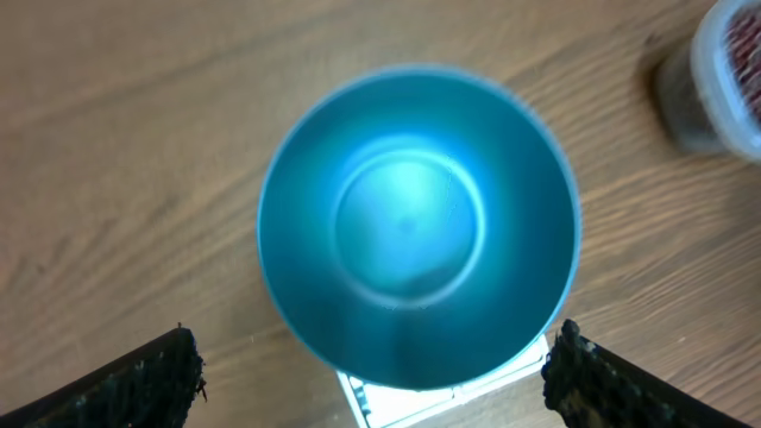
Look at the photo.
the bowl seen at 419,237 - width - 17 cm.
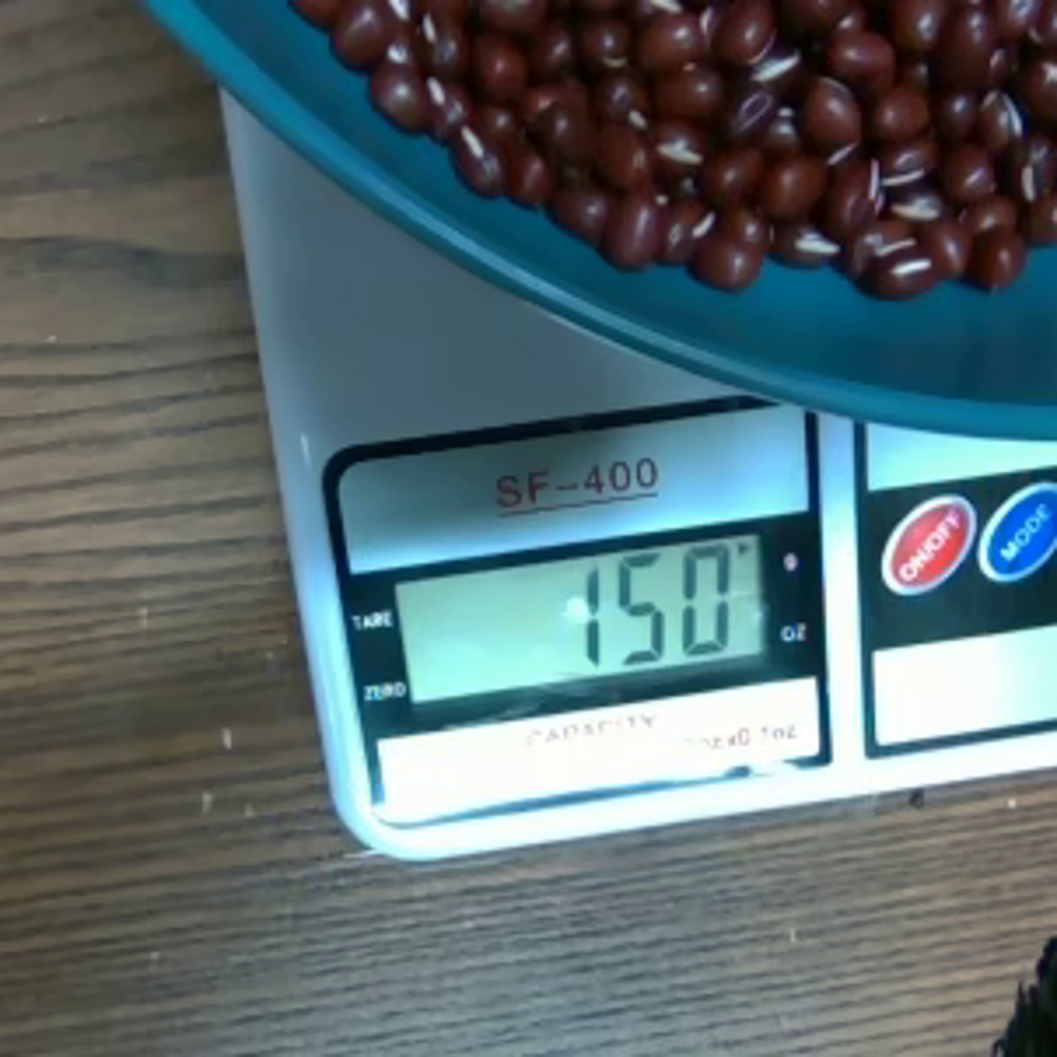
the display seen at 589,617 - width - 2 cm.
